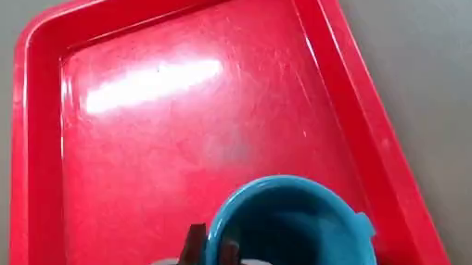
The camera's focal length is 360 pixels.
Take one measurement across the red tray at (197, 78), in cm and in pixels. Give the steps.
Physical span ≈ 27.4 cm
Opposite edges: (12, 130), (394, 136)
Apparent span = sqrt((394 - 12)^2 + (136 - 130)^2) = 382 px
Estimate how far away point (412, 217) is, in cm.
19.9
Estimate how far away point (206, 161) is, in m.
0.27
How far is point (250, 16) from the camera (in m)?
0.30
